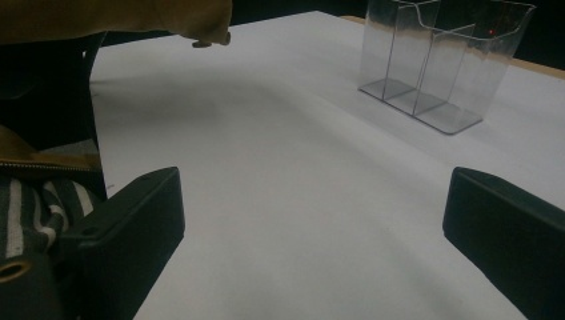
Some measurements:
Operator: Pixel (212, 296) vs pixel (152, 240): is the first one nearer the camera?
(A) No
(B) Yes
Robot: A
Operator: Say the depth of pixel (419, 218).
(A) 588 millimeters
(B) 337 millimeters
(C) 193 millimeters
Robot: C
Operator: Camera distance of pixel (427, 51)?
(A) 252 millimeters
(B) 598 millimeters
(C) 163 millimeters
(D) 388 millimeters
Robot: A
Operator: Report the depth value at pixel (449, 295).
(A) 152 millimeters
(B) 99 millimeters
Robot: A
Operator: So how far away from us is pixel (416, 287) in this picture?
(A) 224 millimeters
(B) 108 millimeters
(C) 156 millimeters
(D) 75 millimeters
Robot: C
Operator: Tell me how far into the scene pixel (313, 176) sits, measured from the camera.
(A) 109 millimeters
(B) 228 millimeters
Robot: B
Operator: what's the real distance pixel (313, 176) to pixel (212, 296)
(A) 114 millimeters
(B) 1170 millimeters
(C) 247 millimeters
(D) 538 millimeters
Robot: A
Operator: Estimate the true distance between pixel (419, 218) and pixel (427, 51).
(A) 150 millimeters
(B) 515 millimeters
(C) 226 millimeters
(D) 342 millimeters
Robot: A
